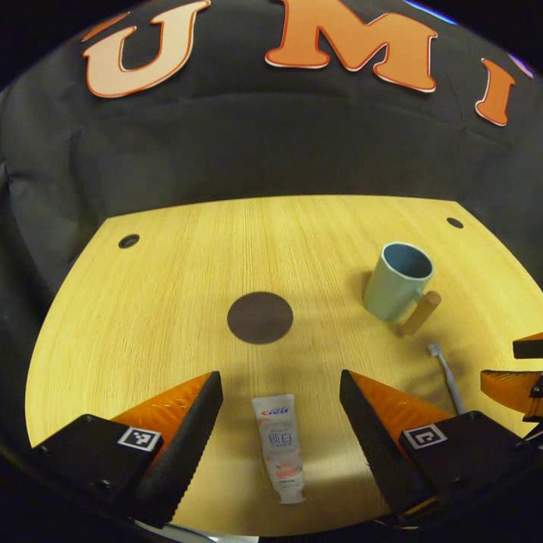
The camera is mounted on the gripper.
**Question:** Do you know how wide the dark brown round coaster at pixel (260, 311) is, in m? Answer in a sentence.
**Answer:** A gripper closing on the dark brown round coaster at pixel (260, 311) needs an opening of about 0.092 m.

